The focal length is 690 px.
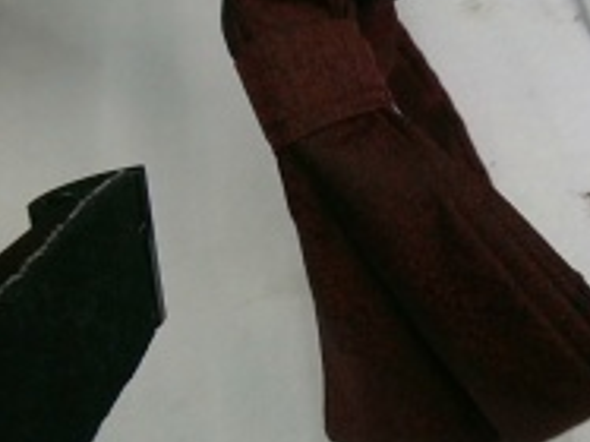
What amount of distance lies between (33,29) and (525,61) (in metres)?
0.241

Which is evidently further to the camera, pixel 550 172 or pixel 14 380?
pixel 550 172

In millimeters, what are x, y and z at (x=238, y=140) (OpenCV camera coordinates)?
(-23, -36, 305)

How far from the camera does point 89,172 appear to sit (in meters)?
0.302

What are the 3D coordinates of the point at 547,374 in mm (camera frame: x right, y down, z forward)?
(49, 30, 131)

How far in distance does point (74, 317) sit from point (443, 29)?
0.300 m

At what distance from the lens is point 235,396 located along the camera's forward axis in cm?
24.5

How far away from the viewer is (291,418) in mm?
239

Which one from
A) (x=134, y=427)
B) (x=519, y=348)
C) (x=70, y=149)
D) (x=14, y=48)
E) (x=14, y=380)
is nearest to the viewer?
(x=14, y=380)

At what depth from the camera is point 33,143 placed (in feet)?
1.024

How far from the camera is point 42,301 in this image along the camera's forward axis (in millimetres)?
70

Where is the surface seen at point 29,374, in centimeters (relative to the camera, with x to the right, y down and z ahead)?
(-2.3, 1.4, 6.8)

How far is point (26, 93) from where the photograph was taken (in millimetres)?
329

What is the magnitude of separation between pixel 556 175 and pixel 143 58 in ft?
0.656

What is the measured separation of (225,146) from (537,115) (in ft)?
0.466

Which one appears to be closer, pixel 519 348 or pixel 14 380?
pixel 14 380

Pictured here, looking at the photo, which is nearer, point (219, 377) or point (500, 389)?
point (500, 389)

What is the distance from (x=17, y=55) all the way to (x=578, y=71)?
27.0 centimetres

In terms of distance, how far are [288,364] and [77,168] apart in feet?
0.413

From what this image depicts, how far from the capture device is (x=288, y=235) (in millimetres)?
278

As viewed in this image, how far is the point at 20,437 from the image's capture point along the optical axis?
0.219ft

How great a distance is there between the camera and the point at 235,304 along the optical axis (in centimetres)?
26.4

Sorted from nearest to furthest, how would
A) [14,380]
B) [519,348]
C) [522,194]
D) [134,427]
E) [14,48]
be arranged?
1. [14,380]
2. [519,348]
3. [134,427]
4. [522,194]
5. [14,48]
